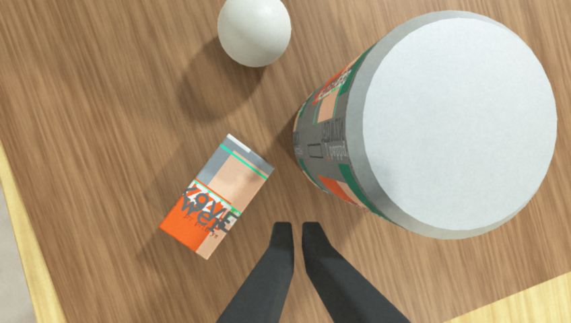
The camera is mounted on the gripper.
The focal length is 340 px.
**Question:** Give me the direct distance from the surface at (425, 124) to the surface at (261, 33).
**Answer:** 99 mm

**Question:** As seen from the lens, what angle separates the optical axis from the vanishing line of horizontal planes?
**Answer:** 82 deg

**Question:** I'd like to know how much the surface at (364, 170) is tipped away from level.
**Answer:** 45 deg

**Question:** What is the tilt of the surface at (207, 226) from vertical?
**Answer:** 90 deg

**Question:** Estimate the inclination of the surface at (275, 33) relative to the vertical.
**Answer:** 52 deg

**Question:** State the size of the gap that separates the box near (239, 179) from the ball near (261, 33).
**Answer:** 39 mm

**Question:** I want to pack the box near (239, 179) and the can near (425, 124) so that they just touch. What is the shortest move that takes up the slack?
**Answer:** 15 mm

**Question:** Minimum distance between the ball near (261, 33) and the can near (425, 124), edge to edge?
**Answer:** 27 mm

